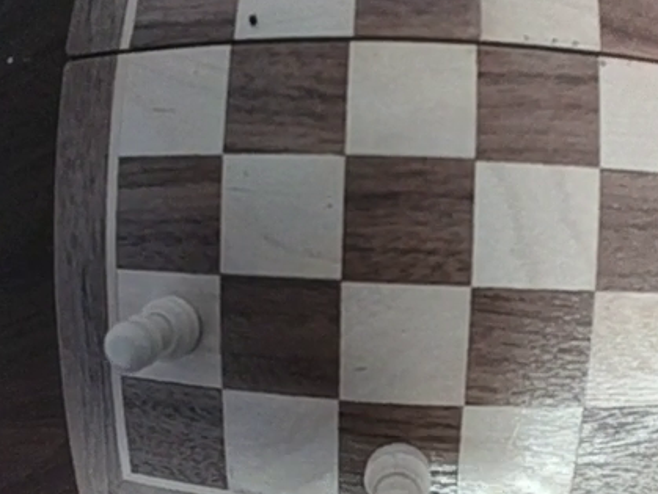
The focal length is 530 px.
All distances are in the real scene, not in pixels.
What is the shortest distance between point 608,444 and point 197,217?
120mm

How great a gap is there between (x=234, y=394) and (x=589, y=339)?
0.09 m

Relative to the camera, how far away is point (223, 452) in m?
0.13

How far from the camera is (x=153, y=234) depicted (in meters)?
0.13

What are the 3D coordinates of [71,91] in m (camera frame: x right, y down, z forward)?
(-0.075, -0.044, 0.136)

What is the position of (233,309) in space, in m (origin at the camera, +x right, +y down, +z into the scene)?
(-0.024, 0.016, 0.130)

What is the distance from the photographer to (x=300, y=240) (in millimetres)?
126

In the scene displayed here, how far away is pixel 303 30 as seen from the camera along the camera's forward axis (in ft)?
0.41

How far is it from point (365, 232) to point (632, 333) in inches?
2.79

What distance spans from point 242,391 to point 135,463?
43 mm

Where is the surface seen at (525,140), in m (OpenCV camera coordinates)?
(0.046, -0.025, 0.116)

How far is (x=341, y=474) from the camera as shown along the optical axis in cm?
12.8

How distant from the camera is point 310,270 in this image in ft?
0.41

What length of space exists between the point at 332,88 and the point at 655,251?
89 mm

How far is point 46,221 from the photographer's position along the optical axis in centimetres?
16.8

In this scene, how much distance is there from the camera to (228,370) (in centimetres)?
13.1

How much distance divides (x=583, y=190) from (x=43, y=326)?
0.580 ft

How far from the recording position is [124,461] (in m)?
0.14
